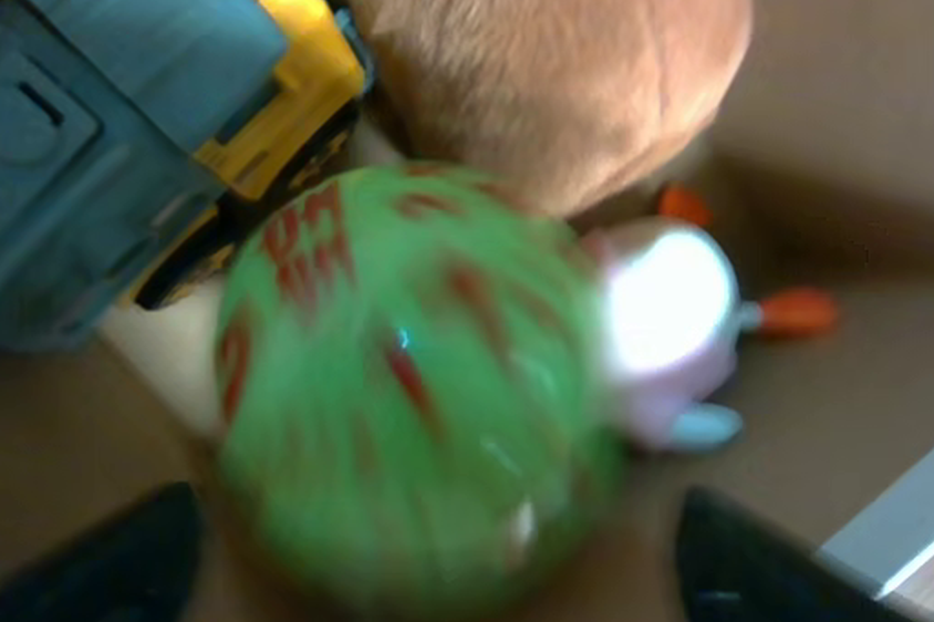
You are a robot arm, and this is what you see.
<question>In the image from the wrist camera, what shift lines the gripper up on the green ball in centimetres?</question>
<answer>0.0 centimeters left / 0.8 centimeters up</answer>
